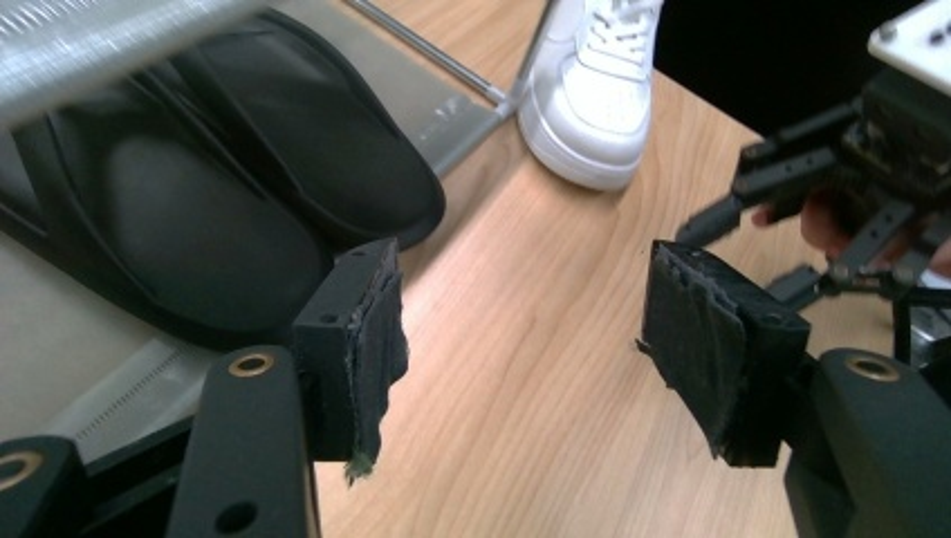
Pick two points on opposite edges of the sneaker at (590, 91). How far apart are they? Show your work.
Real size ~ 9.4 cm
Opposite edges: (528, 85), (648, 97)
Size in pixels = sqrt((648 - 528)**2 + (97 - 85)**2) = 121 px
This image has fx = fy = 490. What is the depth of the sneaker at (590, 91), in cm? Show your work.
Depth = focal length * real size / size in pixels = 490 * 9.4 / 121 = 38.1 cm
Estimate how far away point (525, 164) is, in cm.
39.3
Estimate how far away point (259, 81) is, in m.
0.330
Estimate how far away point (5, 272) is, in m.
0.255
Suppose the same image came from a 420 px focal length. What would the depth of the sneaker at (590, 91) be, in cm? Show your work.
Depth = focal length * real size / size in pixels = 420 * 9.4 / 121 = 32.6 cm
